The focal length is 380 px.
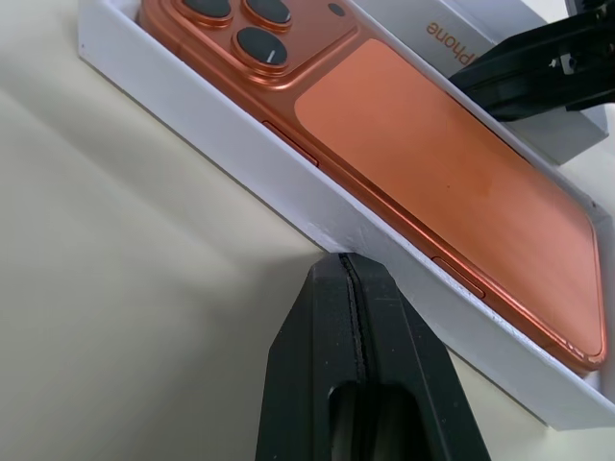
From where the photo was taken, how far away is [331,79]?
10.8 cm

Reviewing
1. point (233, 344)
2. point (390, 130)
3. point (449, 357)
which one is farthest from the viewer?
point (390, 130)

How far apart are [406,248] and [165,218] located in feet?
0.191

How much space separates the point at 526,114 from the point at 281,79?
115mm

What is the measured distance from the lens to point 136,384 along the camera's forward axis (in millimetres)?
73

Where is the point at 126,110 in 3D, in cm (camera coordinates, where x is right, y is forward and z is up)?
(-4.9, 10.1, 3.3)

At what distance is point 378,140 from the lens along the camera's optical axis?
0.103m

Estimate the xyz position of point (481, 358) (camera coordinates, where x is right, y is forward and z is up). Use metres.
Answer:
(0.046, 0.099, -0.033)

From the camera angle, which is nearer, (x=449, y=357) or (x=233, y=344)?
(x=449, y=357)

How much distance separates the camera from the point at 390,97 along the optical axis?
11.8cm

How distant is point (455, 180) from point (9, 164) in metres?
0.113

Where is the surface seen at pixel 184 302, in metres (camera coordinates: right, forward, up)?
(-0.027, 0.084, -0.015)

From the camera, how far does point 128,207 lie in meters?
0.089

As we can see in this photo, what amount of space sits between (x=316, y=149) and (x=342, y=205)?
0.016m

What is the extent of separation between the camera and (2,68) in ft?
0.304

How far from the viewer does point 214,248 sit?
0.094 metres

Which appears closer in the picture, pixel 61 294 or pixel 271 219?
pixel 61 294

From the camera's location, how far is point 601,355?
0.318ft

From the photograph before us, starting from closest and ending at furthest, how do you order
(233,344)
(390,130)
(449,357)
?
(449,357)
(233,344)
(390,130)

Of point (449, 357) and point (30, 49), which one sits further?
point (30, 49)

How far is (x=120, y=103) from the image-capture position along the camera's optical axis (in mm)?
101

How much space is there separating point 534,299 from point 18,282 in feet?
0.387

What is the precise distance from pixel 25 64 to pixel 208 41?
0.050 metres
